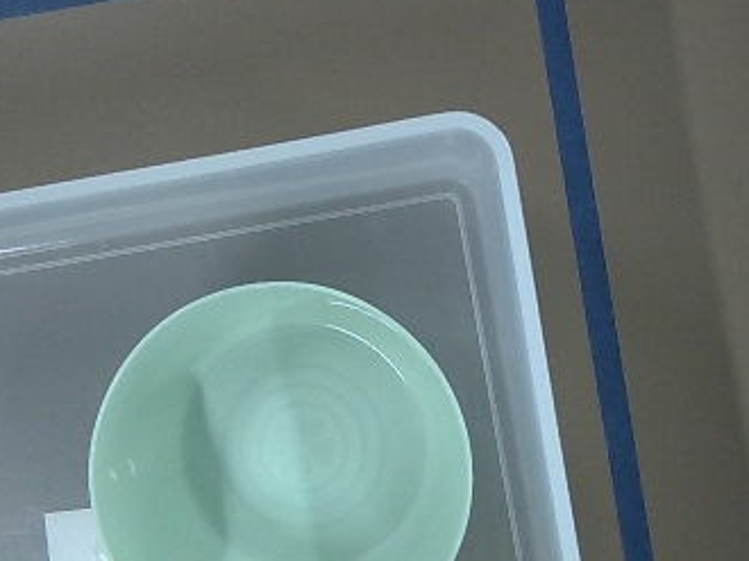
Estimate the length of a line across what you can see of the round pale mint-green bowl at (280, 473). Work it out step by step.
True span ≈ 12.5 cm
Opposite edges: (89, 476), (473, 476)
Apparent span = 473 − 89 = 384 px
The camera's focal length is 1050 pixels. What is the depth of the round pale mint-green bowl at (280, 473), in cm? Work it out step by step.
Distance = focal length × true span / apparent span = 1050 × 12.5 / 384 = 34.2 cm
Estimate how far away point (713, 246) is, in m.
0.371
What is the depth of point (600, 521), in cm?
37.2
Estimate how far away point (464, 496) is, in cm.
34.9
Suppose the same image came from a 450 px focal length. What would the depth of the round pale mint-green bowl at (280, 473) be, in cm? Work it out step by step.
Distance = focal length × true span / apparent span = 450 × 12.5 / 384 = 14.6 cm
